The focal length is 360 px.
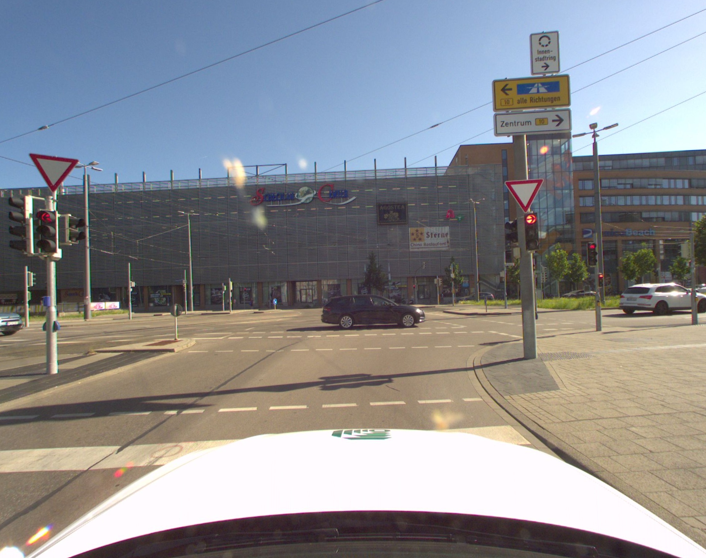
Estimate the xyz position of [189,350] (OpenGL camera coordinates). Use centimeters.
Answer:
(-456, -197, -995)

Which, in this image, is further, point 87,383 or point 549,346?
point 549,346

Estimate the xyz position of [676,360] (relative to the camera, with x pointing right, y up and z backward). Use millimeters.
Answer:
(6149, -1528, -6691)

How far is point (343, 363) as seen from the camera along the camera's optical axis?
7.99 meters

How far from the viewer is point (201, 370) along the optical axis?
289 inches

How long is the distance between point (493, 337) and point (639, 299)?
12.0 m

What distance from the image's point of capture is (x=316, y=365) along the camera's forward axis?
7718mm

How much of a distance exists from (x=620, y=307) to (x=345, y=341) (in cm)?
1668

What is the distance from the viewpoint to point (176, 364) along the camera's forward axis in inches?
312

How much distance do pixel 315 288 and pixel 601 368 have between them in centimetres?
6064

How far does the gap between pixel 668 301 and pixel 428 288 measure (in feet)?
153

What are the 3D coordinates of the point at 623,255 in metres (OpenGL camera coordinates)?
(50.19, 4.27, -66.23)

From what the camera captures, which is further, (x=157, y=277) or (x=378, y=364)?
(x=157, y=277)

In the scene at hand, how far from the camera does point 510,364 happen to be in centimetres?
729

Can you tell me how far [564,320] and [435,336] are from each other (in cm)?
825

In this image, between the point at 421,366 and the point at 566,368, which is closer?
the point at 566,368

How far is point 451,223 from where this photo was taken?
74.8 meters

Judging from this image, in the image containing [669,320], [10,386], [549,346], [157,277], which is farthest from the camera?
[157,277]

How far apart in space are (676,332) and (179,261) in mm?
68159

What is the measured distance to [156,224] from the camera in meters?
65.7

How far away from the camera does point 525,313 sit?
71.7 ft

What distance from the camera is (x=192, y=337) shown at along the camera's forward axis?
520 inches

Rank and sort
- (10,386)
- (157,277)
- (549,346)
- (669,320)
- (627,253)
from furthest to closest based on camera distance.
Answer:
1. (157,277)
2. (627,253)
3. (669,320)
4. (549,346)
5. (10,386)
